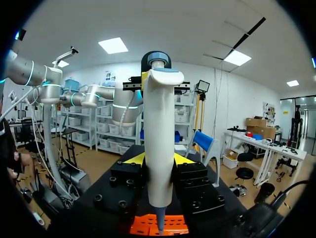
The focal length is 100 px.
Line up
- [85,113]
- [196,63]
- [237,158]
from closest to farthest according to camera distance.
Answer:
[237,158] < [85,113] < [196,63]

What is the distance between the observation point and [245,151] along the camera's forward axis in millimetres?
2135

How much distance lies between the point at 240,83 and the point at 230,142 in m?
1.966

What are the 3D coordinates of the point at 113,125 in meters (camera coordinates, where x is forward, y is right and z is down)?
(2.281, -1.092, 0.226)

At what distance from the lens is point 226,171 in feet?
5.517

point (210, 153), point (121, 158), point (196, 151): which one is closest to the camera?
point (210, 153)

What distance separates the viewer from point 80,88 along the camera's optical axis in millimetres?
2481

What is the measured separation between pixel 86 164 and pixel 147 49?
291.7 cm

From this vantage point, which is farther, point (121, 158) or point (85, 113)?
point (85, 113)

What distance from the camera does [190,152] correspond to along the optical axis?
0.909 meters

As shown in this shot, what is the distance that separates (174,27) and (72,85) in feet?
11.319

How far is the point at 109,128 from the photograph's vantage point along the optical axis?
2.306 metres

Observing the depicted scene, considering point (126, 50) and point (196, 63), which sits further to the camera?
point (196, 63)

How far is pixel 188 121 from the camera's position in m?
2.579

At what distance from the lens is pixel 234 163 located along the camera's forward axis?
171.5 cm

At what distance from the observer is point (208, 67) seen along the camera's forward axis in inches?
104.99

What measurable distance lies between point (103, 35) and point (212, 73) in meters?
3.019

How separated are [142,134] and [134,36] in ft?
6.840

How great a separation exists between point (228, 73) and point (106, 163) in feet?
13.660

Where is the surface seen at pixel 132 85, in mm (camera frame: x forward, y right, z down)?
(194, -54, -60)

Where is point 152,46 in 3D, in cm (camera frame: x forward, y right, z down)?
(201.1, -18.0, -159.6)

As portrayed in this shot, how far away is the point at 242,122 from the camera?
263.2cm
